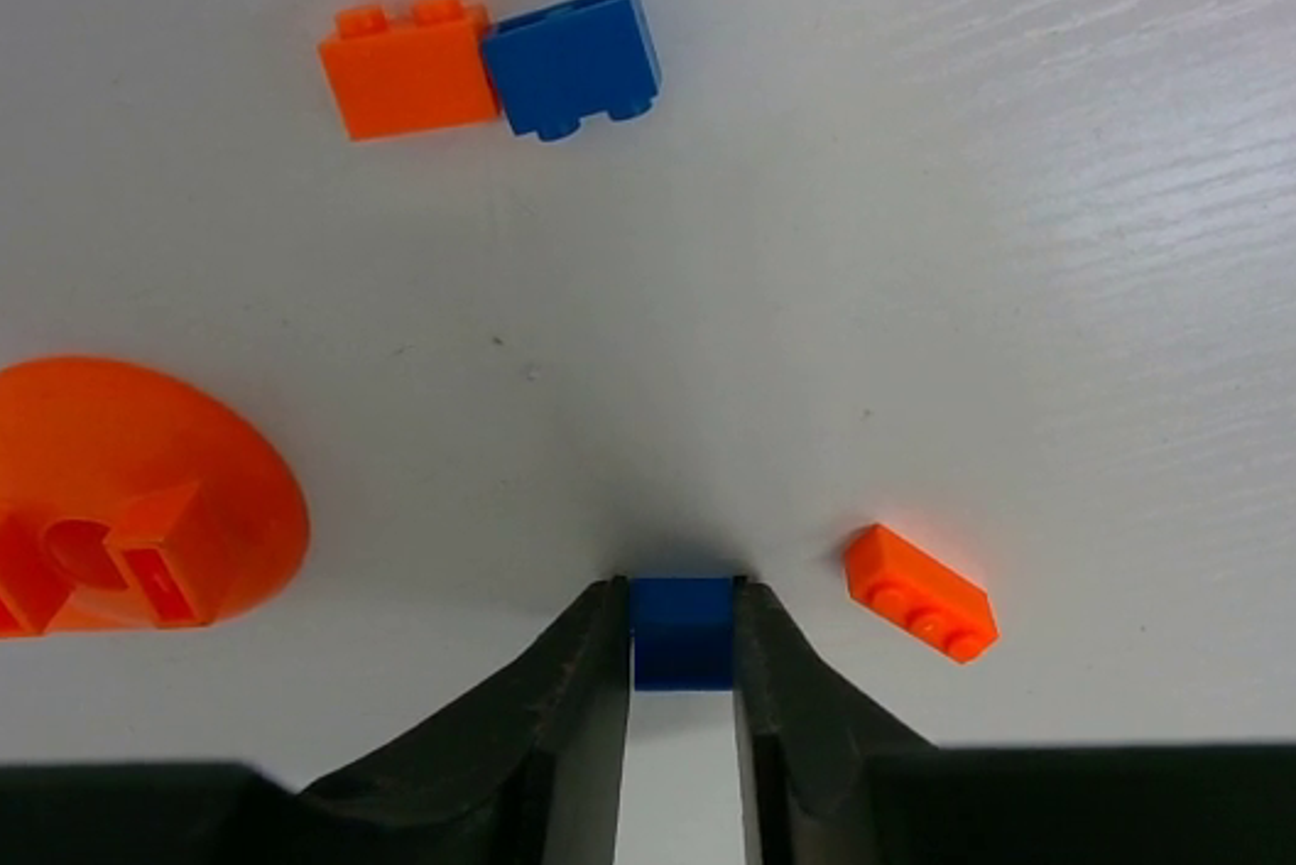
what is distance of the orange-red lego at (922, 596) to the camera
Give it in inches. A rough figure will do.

6 in.

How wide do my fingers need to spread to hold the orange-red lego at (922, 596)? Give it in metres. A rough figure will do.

0.01 m.

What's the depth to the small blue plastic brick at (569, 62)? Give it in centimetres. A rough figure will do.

10 cm.

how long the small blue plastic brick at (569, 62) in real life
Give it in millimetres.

16 mm.

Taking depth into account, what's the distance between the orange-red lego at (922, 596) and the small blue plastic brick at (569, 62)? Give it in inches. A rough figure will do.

3 in.

